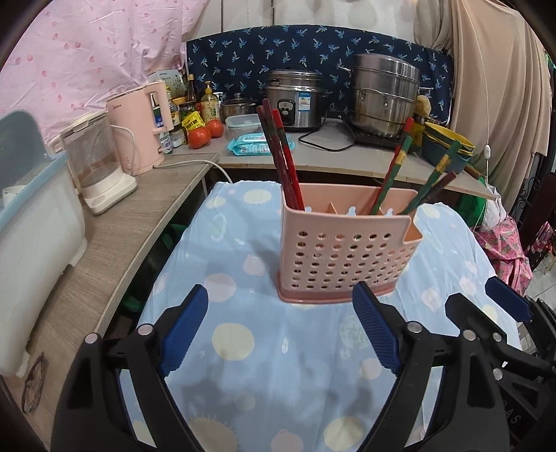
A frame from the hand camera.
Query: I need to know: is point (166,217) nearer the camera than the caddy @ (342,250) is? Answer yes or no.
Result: No
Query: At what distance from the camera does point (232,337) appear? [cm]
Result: ~23.7 cm
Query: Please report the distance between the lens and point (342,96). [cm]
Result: ~93.5 cm
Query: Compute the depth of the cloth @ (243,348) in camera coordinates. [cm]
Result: ~22.7 cm
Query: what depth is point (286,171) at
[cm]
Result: ~21.7 cm
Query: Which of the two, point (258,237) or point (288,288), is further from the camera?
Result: Point (258,237)
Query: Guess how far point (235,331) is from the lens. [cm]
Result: ~24.4 cm
